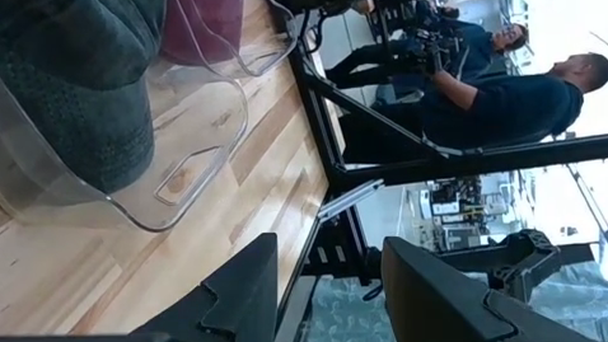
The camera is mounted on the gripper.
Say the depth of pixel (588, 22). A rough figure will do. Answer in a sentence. The camera is separated from pixel (588, 22) by 4202 millimetres.
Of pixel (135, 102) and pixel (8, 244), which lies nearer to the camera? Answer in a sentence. Between pixel (135, 102) and pixel (8, 244), the lens is nearest to pixel (8, 244).
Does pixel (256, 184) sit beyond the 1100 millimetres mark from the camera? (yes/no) No.
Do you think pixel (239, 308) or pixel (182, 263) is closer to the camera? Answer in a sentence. Depth-wise, of pixel (239, 308) and pixel (182, 263), the nearer is pixel (239, 308).
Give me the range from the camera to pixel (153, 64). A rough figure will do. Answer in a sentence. Pixel (153, 64) has a depth from the camera of 409 millimetres.
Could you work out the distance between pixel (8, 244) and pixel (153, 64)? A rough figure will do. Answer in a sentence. Taking depth into account, pixel (8, 244) and pixel (153, 64) are 216 millimetres apart.
